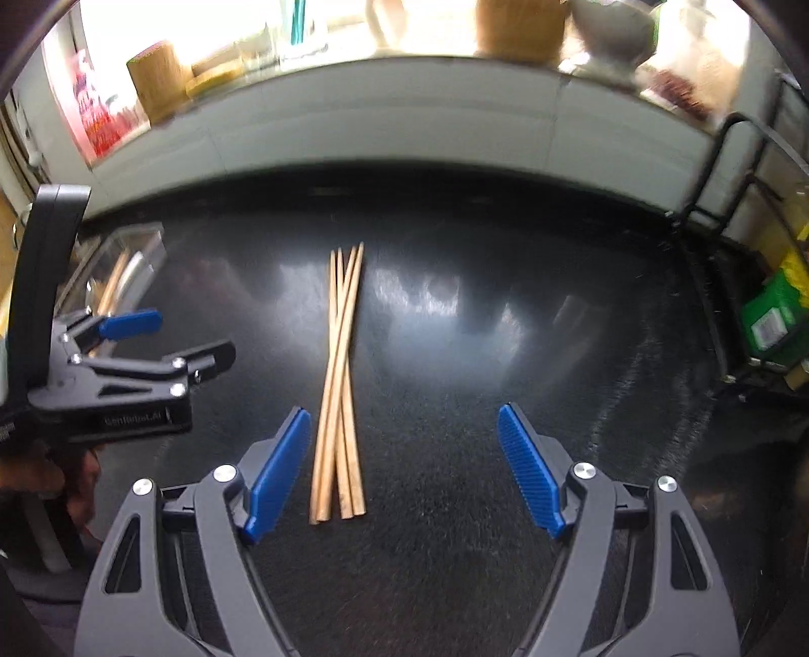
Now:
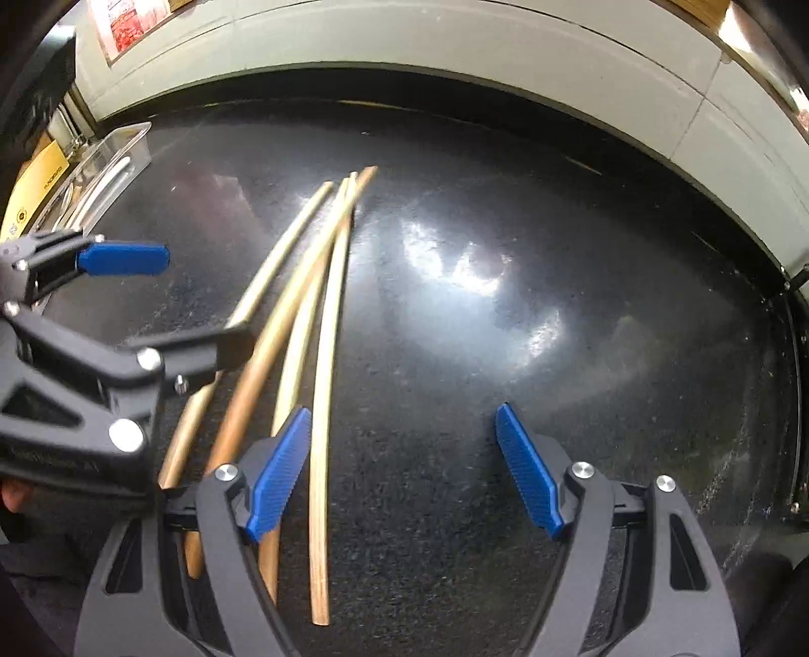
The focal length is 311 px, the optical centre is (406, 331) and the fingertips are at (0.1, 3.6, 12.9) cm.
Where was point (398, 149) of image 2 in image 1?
[363, 220]
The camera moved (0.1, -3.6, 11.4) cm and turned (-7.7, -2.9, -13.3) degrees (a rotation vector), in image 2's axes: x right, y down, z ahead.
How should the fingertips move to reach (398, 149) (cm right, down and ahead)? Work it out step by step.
Match in image 1: (363, 220)
Lens distortion: too large to triangulate
Depth by eye ≈ 19.4 cm
Right of the camera ≈ -0.6 cm
Down from the camera ≈ -12.9 cm
From the fingertips = (right, down, depth) - fingertips = (-0.6, -12.9, 19.4) - (0.1, 3.6, 12.9) = (-0.7, -16.5, 6.5) cm
Would the fingertips close on that exact spot? no
